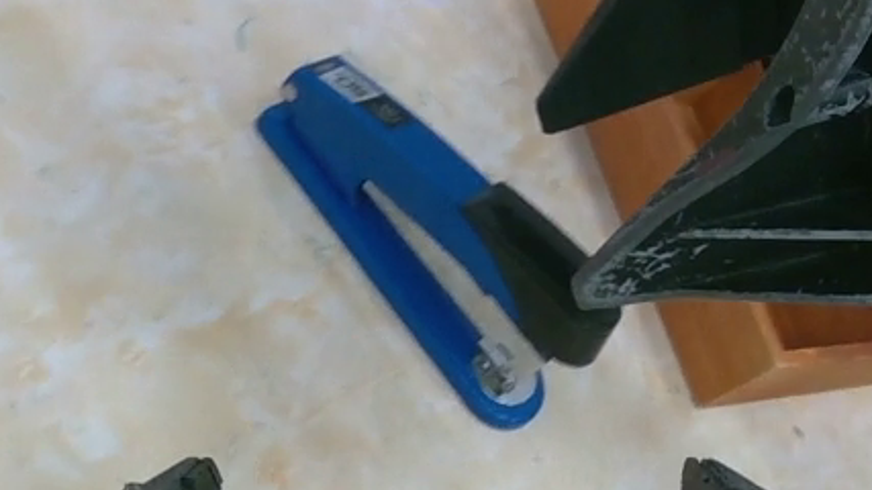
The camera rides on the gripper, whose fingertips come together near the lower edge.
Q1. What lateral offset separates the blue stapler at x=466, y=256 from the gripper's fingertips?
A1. Right: 0.6 cm.

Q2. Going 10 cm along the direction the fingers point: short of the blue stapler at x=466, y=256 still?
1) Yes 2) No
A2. 1) Yes

